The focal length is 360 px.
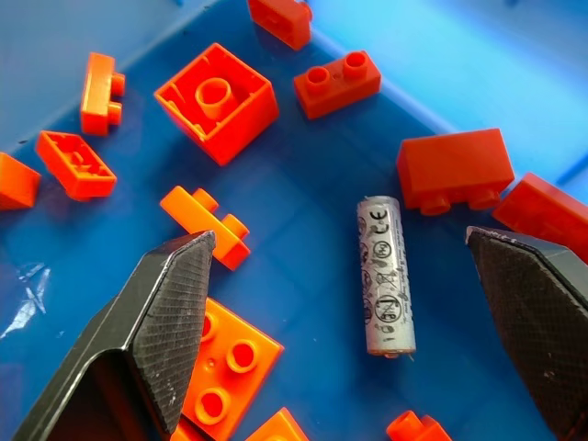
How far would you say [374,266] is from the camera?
0.113 m

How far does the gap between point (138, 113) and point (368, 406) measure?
0.477 feet

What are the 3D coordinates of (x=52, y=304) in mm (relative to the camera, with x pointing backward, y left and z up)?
(-130, 87, -31)

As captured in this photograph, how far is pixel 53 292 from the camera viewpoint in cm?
13.2

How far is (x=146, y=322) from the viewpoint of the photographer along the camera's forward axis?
0.061 metres

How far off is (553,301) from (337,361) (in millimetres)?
65

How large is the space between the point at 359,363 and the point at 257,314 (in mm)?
36

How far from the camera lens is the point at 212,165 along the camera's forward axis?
0.473 feet

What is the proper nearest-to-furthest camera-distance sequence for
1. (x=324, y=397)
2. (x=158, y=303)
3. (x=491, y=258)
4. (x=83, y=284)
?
(x=158, y=303)
(x=491, y=258)
(x=324, y=397)
(x=83, y=284)

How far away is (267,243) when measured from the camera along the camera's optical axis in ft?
0.424

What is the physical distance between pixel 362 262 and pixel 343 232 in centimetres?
1.5

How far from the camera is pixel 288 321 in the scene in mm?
118

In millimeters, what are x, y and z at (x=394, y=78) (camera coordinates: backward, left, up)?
(-147, -43, 57)

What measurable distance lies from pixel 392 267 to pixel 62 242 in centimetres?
12.3

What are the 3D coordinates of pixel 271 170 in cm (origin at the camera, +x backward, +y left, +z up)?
(-13.9, 0.7, 1.9)

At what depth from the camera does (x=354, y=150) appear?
0.455ft

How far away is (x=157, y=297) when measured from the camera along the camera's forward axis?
0.065 metres

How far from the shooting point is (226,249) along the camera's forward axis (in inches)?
4.73

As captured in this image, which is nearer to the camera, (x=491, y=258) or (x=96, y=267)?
(x=491, y=258)

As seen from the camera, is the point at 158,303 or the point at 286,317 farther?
the point at 286,317

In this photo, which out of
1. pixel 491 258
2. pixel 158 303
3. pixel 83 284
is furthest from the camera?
pixel 83 284

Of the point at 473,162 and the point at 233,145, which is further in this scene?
the point at 233,145

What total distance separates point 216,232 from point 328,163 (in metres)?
0.050
